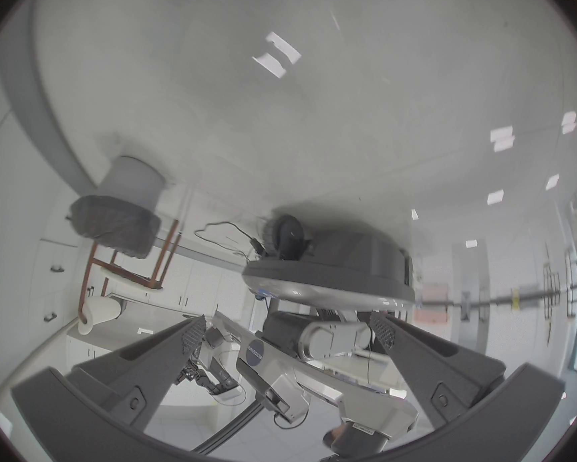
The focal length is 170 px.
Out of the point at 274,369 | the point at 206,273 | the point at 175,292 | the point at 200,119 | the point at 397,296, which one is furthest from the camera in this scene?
the point at 206,273

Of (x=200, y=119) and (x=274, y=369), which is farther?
(x=274, y=369)

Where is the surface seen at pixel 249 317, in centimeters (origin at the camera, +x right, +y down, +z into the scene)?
(-56.6, 127.0, 233.6)

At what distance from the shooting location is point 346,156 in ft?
0.899

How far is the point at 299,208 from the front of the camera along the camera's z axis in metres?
0.491

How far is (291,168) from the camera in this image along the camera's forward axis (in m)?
0.335

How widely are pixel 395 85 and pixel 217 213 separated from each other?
0.650 meters

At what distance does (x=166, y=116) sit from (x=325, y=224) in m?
0.502

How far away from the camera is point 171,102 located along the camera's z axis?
20.7 cm

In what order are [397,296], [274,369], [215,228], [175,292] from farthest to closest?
1. [175,292]
2. [215,228]
3. [397,296]
4. [274,369]

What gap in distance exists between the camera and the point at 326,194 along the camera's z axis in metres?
0.396

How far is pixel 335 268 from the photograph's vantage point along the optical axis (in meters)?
0.388

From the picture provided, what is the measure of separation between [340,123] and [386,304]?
43.9cm

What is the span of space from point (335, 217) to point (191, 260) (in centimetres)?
200.3

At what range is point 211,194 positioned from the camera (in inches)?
19.86

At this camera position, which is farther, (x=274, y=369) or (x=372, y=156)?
(x=274, y=369)

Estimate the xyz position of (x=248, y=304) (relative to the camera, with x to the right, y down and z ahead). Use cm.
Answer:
(-58.7, 107.5, 235.8)

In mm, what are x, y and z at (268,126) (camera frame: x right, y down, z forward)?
(-31, -164, 246)

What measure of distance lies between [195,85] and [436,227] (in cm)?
64.1

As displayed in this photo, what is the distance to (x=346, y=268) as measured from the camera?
0.390m

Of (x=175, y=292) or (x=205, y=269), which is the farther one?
(x=205, y=269)

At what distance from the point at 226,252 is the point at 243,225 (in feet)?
2.986

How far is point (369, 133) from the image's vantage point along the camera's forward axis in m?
0.220
